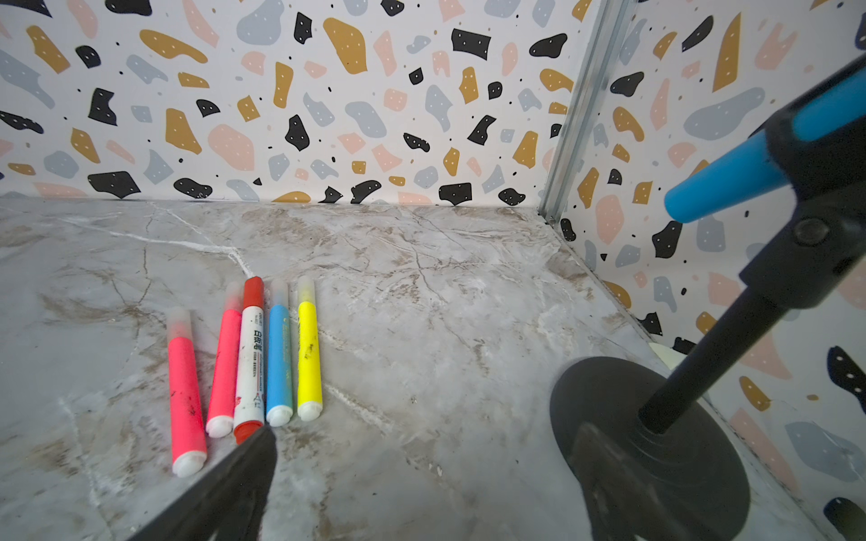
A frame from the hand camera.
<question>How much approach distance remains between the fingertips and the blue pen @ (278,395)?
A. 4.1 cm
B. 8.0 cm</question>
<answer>B</answer>
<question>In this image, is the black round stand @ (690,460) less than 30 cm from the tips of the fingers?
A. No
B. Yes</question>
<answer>B</answer>
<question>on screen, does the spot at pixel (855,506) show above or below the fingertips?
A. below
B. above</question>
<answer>A</answer>
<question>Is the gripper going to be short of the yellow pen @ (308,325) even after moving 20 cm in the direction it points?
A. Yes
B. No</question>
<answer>B</answer>
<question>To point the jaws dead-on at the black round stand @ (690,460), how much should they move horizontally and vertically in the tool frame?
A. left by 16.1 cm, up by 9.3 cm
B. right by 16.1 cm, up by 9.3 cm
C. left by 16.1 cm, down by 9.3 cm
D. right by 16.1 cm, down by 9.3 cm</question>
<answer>D</answer>
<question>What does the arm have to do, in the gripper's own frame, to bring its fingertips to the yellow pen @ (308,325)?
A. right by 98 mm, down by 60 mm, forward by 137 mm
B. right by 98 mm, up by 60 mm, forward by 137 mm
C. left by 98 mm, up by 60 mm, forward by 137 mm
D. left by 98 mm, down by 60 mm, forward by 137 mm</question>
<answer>D</answer>
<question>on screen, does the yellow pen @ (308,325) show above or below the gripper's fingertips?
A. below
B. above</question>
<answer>B</answer>
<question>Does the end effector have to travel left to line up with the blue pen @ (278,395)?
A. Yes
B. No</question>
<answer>A</answer>
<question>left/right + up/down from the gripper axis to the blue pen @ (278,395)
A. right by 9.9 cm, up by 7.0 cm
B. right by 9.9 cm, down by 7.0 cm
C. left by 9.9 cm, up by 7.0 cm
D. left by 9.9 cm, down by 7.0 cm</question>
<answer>D</answer>
